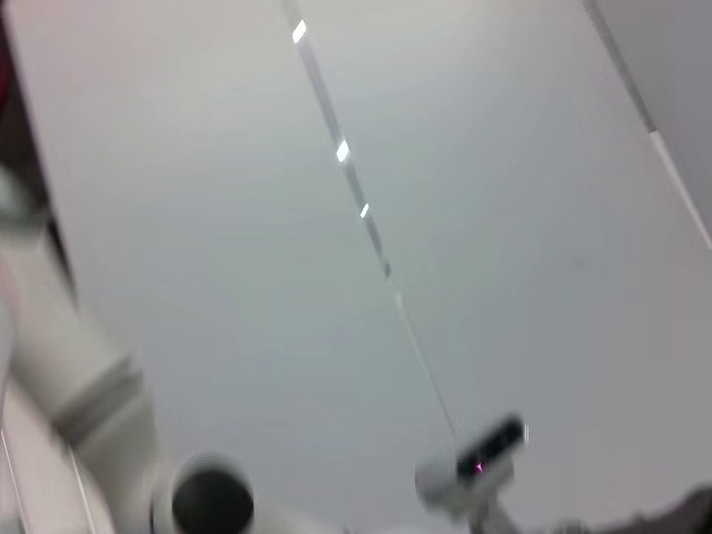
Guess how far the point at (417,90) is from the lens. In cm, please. approx. 98.0 centimeters
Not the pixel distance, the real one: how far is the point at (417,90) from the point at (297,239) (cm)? approx. 28.2 centimeters
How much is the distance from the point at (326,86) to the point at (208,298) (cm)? approx. 35.4 centimeters
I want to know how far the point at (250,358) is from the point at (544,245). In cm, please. approx. 42.0 centimeters
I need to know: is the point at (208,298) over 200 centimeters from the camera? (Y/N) N
